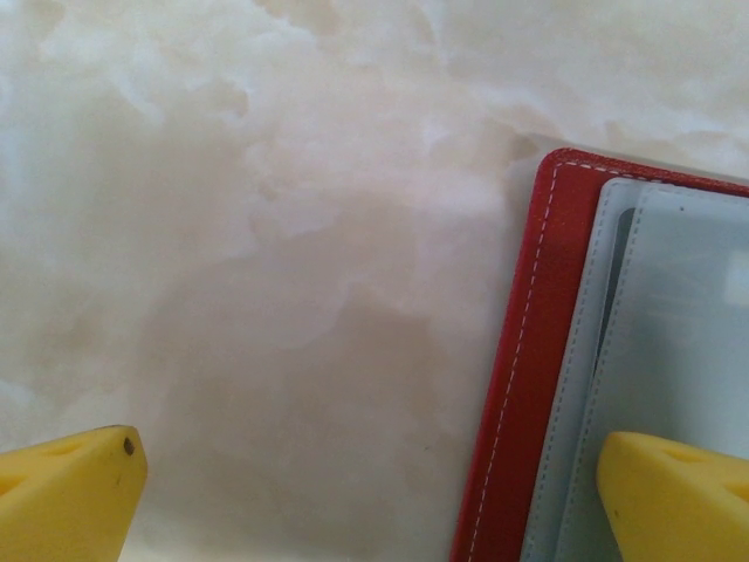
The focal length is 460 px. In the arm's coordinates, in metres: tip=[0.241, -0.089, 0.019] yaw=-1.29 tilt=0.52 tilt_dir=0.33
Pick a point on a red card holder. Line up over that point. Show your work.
Red card holder: at (570, 178)
Spot straight below the gripper: (371, 438)
Error right in the image ≈ 0.041 m
Error up in the image ≈ 0.057 m
Image right, in the arm's axes = (cos(yaw), sin(yaw)) = (cos(-1.29), sin(-1.29)) = (0.277, -0.961)
Image up, in the arm's axes = (-sin(yaw), cos(yaw)) = (0.961, 0.277)
Move = error right × image right + error up × image up = 0.041 × (0.277, -0.961) + 0.057 × (0.961, 0.277) = (0.066, -0.024) m
New position = tip + move = (0.241, -0.089) + (0.066, -0.024) = (0.307, -0.113) m
Distance to move = √(0.066² + (-0.024)²) = 0.070 m
Lined up already (within 0.02 m)? 0.070 ≥ 0.02, so no
